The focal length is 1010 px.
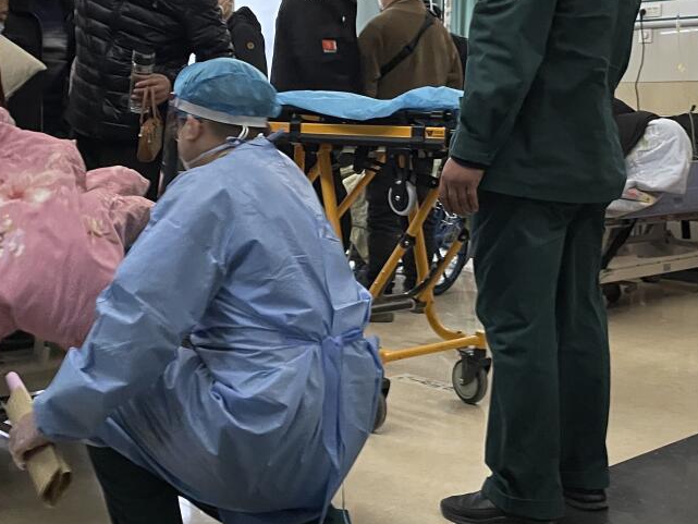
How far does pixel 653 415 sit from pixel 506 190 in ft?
4.58

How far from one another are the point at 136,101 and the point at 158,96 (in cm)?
7

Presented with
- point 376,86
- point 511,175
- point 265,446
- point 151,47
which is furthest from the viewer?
point 376,86

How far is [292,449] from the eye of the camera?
1.78 metres

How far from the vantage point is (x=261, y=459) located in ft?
5.80

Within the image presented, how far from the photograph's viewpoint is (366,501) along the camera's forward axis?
2.56m

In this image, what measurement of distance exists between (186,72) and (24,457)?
2.55 ft

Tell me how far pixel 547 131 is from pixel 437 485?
99 centimetres

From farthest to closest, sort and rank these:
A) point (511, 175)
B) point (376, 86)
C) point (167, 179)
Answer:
point (376, 86)
point (167, 179)
point (511, 175)

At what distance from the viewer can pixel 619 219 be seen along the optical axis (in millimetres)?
4629

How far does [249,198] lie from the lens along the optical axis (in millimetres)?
1766

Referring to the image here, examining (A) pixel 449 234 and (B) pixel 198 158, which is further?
(A) pixel 449 234

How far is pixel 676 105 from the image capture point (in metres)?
6.17

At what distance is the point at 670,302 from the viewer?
5.35 metres

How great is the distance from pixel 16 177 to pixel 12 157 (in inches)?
2.9

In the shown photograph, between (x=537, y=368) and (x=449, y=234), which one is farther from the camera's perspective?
(x=449, y=234)

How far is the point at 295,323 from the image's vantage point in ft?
5.83

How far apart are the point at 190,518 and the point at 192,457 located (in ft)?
2.48

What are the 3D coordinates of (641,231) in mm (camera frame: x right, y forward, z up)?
(1569, 5470, 166)

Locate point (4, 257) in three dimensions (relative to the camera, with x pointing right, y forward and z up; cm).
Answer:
(-70, 204, 1)

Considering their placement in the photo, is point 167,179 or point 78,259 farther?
point 167,179

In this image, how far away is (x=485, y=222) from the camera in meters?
2.35

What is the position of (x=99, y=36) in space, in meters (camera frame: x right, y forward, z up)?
(-0.75, 2.99, 0.68)
